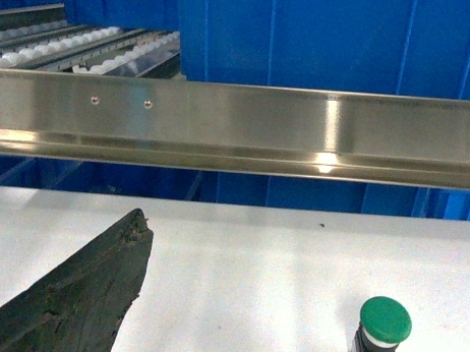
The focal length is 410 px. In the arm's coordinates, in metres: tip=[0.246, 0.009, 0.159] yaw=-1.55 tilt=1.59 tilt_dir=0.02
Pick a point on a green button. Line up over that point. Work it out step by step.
Green button: pixel (385, 321)
Spot straight below the gripper: below the picture
Offset right in the picture ≈ 0.071 m
Offset up in the picture ≈ 0.114 m
Picture right, in the arm's axes = (cos(yaw), sin(yaw)) = (cos(-1.55), sin(-1.55)) = (0.021, -1.000)
Picture up, in the arm's axes = (-sin(yaw), cos(yaw)) = (1.000, 0.021)
Move = offset right × picture right + offset up × picture up = 0.071 × (0.021, -1.000) + 0.114 × (1.000, 0.021) = (0.115, -0.069) m
Goal = tip + move = (0.246, 0.009) + (0.115, -0.069) = (0.361, -0.060) m
Distance to move = √(0.115² + (-0.069)²) = 0.134 m
Lined up already (within 0.02 m)? 0.134 ≥ 0.02, so no
